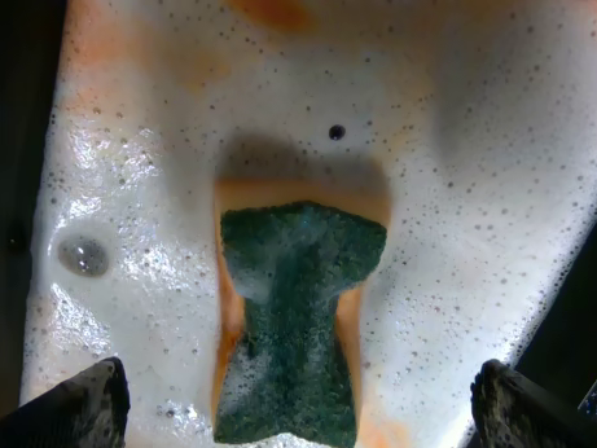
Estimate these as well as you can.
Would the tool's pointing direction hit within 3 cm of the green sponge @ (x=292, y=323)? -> yes
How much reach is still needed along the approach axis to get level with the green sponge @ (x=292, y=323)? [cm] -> 3.6 cm
